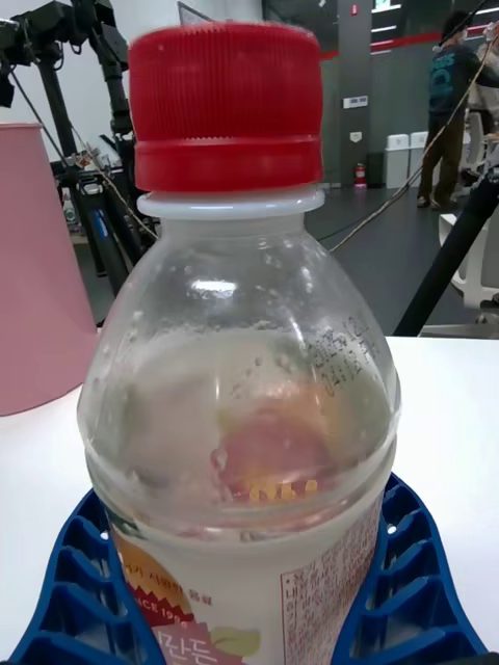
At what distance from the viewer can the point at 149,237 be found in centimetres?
95.5

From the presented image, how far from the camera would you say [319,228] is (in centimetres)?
421.5

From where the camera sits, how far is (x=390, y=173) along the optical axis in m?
5.697

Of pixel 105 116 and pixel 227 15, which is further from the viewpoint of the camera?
pixel 227 15

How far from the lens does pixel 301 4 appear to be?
18.870 ft

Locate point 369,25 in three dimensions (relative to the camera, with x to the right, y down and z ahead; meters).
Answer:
(1.609, -4.042, 5.239)

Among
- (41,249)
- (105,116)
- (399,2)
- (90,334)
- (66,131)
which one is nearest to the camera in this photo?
(41,249)

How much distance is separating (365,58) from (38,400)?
21.604 ft

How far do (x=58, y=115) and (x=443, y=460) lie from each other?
940mm

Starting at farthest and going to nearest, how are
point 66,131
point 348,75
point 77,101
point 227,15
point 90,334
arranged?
point 348,75
point 227,15
point 77,101
point 66,131
point 90,334

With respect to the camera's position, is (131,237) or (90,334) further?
(131,237)

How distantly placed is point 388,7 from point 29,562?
6795mm

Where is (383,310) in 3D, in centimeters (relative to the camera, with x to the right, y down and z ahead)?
(78.0, -14.5, 232.0)

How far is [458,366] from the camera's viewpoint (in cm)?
34.0

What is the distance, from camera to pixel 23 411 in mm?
355

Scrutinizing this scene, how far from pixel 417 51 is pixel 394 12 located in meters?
0.585

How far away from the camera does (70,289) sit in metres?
0.364

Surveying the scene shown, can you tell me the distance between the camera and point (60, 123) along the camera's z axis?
0.841 metres

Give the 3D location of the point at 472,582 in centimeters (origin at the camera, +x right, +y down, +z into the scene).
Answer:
(10.4, 11.3, 18.5)

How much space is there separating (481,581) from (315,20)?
7.246 m

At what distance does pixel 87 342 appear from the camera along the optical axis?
0.393 m

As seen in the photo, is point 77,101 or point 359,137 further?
point 359,137

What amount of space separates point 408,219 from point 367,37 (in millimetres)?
2999
